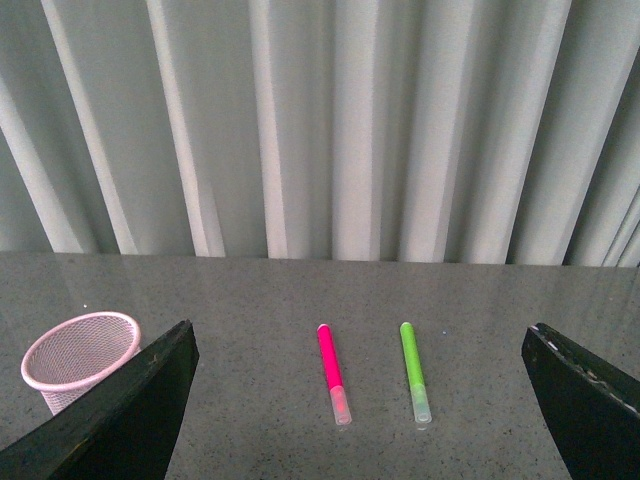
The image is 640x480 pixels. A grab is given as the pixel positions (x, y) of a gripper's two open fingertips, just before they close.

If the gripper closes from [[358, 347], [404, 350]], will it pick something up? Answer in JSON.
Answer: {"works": false, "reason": "finger_hits_object"}

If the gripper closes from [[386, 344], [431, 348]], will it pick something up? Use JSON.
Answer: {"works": true}

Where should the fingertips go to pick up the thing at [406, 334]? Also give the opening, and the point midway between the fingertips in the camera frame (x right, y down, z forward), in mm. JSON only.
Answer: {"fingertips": [[395, 369], [429, 370]], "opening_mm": 37, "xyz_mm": [102, 139, 443]}

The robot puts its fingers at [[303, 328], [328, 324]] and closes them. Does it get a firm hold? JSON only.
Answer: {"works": false, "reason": "misses"}

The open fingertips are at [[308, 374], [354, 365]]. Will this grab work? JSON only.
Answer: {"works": true}

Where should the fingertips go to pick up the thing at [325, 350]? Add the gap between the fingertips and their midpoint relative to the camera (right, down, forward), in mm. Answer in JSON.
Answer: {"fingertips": [[315, 373], [347, 369]], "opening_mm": 36, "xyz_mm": [12, 140, 442]}

